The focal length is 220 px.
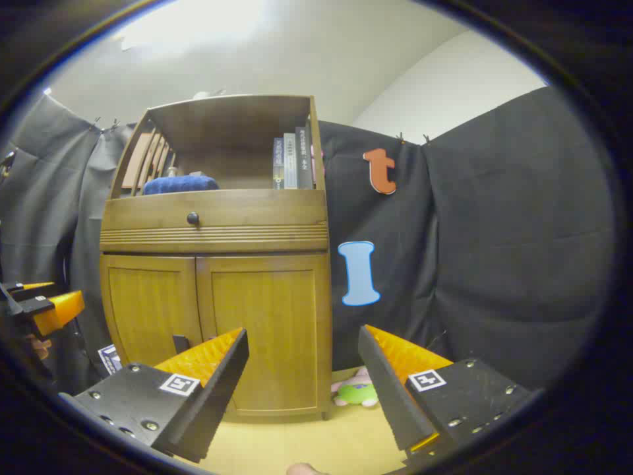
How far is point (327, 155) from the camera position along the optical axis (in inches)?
36.43

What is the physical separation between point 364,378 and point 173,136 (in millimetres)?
1279

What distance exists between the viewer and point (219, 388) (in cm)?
7.1

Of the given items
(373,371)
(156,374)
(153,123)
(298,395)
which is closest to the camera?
(156,374)

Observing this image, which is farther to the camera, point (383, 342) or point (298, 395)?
point (298, 395)

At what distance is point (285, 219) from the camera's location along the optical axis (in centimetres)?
43.5

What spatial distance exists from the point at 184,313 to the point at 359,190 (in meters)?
0.861

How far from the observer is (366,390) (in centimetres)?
47.9

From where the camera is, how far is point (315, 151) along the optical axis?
0.510 m

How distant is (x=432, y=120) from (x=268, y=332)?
1566 millimetres

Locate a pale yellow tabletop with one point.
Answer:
(300, 442)

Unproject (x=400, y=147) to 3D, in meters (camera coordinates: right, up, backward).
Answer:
(0.497, 0.592, -1.060)

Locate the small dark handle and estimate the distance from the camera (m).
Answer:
(180, 343), 0.300 m

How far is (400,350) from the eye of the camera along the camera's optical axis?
0.342ft

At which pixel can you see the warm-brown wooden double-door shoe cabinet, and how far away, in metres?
(217, 264), 0.385 metres

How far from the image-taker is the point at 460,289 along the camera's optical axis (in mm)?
793

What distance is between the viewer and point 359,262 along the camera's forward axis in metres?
0.869

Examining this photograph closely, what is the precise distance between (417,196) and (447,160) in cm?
31.4

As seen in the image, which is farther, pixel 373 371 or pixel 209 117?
pixel 209 117

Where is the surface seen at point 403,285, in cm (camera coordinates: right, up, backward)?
(40.7, -24.7, -89.8)
